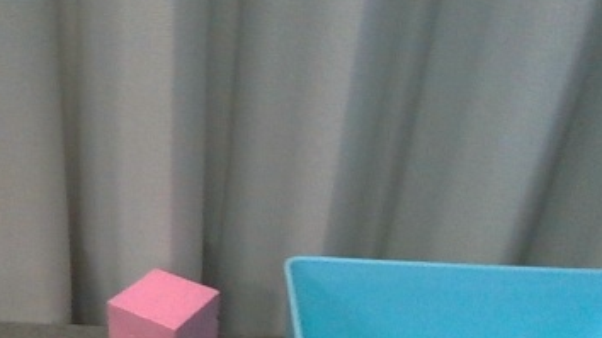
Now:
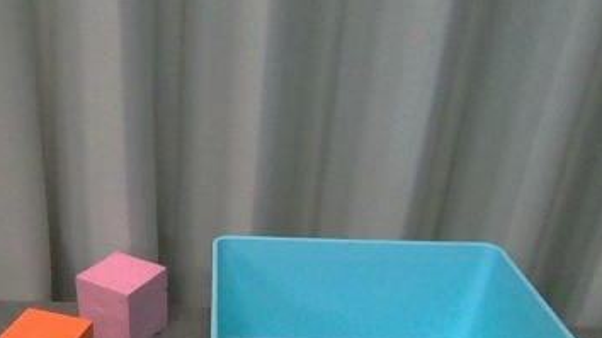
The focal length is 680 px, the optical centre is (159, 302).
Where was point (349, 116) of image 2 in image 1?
[444, 105]
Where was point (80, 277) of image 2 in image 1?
[113, 303]
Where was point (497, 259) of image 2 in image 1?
out of view
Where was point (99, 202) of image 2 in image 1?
[134, 208]
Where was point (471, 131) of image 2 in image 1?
[591, 126]
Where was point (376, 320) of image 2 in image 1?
out of view
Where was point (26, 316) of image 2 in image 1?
out of view
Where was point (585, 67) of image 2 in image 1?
out of view
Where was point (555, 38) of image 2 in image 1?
out of view
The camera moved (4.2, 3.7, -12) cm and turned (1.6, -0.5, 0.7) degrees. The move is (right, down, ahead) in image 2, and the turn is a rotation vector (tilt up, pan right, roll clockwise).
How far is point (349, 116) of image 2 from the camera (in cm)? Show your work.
Same point in image 1: (444, 105)
Lens distortion: small
Without the rotation = (444, 105) rotated by (-1.6, 0.5, -0.7) degrees = (446, 121)
Shift in x = 446 - 349 = 97 px
Pixels from centre = 446 - 159 = 287 px
Depth = (focal length · move right - pixels from centre · move ahead) / shift = (680 · 4.2 - 287 · (-12)) / 97 = (2856 - (-3444)) / 97 = 6300 / 97 = 64.9 cm
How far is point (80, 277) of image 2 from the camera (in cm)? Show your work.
Same point in image 1: (113, 303)
Lens distortion: small
Without the rotation = (113, 303) rotated by (-1.6, 0.5, -0.7) degrees = (119, 323)
Shift in y = 323 - 277 = 46 px
Pixels from centre = 323 - 302 = 21 px
Depth = (focal length · move down - pixels from centre · move ahead) / shift = (680 · 3.7 - 21 · (-12)) / 46 = (2516 - (-252)) / 46 = 2768 / 46 = 60.2 cm
